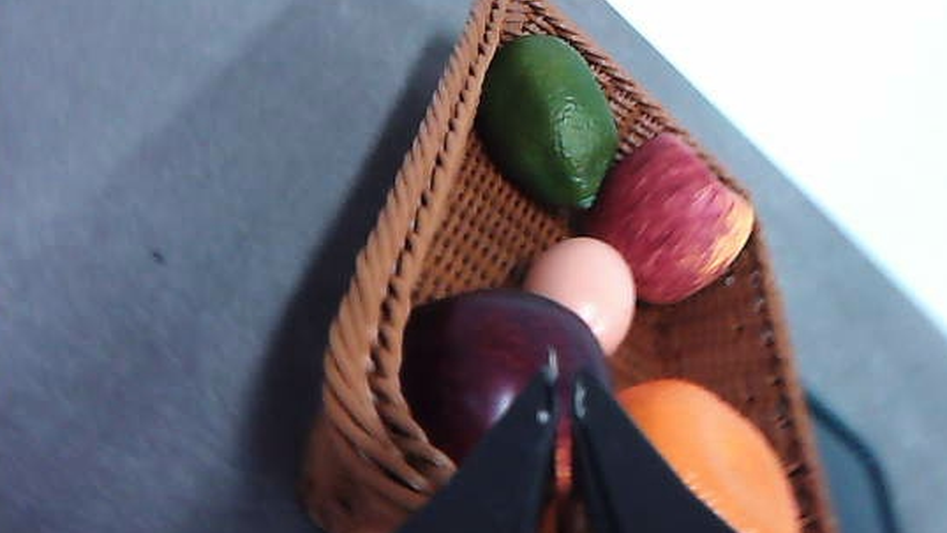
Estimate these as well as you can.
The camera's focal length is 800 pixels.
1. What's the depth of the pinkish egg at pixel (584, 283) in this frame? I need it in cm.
Estimated at 29.7 cm.
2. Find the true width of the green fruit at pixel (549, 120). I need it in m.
Probably around 0.058 m.
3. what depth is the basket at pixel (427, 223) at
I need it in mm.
It's roughly 217 mm from the lens.
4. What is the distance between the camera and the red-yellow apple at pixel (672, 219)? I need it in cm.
Maybe 35.2 cm.
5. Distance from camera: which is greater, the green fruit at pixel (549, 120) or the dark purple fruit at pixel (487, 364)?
I'd go with the green fruit.
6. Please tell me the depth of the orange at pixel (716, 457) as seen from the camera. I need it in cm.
Approximately 24.2 cm.
